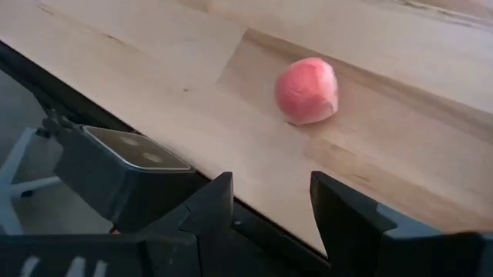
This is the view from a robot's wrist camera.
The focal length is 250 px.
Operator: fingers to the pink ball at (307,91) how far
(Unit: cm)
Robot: 4.3
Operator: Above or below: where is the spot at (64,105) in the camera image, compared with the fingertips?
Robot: above
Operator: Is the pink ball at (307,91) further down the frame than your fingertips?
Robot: no
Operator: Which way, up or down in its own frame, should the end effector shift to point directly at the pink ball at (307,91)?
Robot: up
